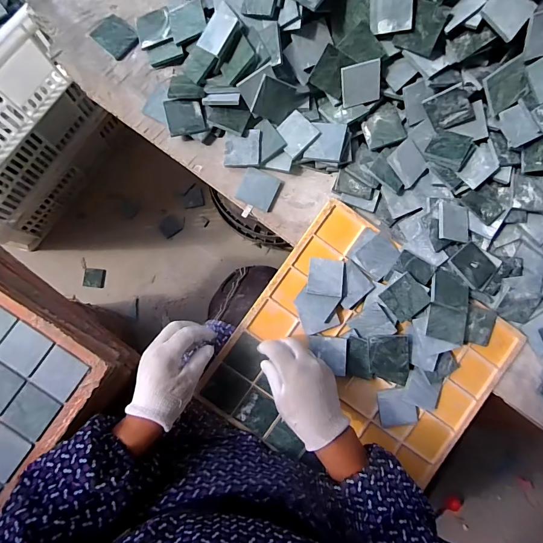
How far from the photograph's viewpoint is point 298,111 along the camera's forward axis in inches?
18.62

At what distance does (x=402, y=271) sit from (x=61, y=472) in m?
0.44

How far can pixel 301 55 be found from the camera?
45.3 cm

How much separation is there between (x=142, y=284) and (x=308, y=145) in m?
0.67

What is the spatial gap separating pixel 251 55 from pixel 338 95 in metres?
0.12

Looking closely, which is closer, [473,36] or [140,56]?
[473,36]

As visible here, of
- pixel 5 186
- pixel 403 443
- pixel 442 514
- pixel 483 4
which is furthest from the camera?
pixel 442 514

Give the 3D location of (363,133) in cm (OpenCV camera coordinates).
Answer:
(12.7, -19.2, 48.1)

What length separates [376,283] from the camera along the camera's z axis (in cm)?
46.5

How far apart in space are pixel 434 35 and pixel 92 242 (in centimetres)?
89.7

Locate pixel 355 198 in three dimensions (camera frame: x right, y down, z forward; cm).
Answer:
(11.5, -10.0, 47.7)

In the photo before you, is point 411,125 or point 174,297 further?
point 174,297

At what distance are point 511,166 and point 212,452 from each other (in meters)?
0.54

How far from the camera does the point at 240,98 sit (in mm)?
460

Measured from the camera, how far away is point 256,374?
0.47 m

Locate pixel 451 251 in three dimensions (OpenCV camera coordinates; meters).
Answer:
(0.244, -0.027, 0.471)

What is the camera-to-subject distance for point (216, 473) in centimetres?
39.5

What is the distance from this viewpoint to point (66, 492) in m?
0.34

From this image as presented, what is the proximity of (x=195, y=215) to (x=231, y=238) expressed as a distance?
124mm

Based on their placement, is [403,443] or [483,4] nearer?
[483,4]

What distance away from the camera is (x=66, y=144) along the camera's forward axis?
0.82 metres

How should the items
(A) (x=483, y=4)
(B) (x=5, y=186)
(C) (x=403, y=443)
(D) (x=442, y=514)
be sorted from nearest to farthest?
(A) (x=483, y=4) < (C) (x=403, y=443) < (B) (x=5, y=186) < (D) (x=442, y=514)

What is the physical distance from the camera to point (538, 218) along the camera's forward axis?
481 millimetres
